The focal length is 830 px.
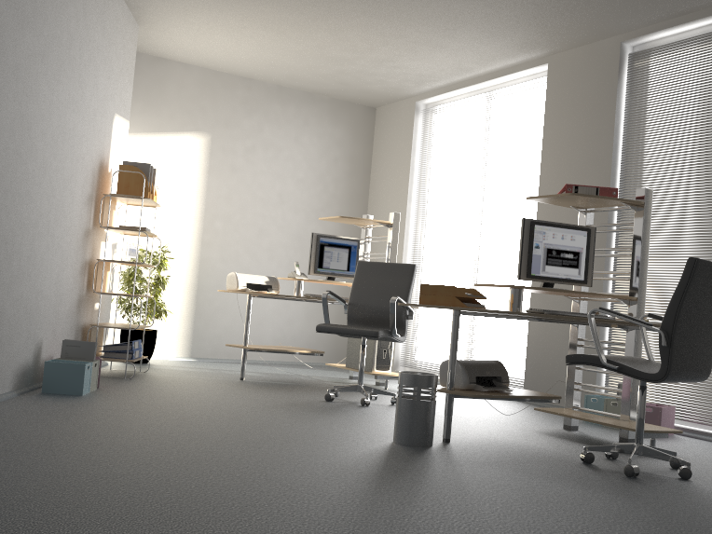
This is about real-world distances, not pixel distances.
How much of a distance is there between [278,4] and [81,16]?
5.17 feet

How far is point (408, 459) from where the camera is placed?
3832mm

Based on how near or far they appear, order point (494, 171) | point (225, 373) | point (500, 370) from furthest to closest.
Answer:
point (494, 171) → point (225, 373) → point (500, 370)

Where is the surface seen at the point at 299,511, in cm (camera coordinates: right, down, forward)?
(-19, 81, 273)

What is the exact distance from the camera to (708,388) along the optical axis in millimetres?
5570

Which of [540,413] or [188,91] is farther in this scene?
[188,91]

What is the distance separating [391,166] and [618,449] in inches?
216

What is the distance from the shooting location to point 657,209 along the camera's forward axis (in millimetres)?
6078

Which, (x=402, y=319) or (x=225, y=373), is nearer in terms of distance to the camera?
(x=402, y=319)

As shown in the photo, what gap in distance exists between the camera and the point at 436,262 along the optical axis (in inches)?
329

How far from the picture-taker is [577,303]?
17.8 feet

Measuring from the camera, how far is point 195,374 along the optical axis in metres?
7.04

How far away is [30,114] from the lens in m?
4.73

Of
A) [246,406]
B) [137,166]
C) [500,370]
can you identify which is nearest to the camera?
[500,370]

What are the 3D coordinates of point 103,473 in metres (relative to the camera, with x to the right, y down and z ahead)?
(-0.92, 0.76, 3.04)

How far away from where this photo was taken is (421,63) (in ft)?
25.2

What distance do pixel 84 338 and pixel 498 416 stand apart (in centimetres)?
319

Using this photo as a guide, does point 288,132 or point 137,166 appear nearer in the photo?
point 137,166

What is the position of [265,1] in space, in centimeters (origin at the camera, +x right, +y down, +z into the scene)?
(-71, -207, 645)

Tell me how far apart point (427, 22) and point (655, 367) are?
361 cm

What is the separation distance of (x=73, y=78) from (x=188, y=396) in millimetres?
2239

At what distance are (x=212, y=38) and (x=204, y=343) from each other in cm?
303

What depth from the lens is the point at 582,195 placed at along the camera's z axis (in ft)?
16.1
